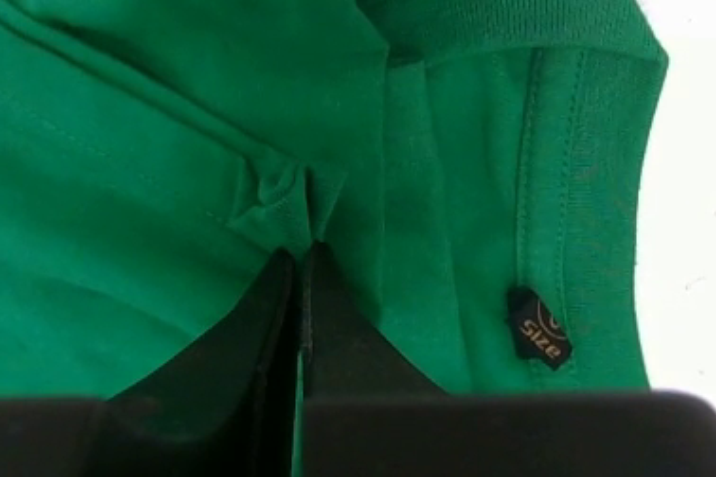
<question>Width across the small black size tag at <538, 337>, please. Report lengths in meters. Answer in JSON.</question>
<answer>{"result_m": 0.011}</answer>
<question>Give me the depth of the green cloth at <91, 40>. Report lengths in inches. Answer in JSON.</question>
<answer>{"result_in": 6.7}</answer>
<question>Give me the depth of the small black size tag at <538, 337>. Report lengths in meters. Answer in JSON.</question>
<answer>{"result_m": 0.171}</answer>
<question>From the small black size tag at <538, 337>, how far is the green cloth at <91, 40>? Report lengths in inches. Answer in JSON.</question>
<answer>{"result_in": 4.9}</answer>
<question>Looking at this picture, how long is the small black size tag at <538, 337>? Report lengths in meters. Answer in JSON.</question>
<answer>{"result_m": 0.020}</answer>
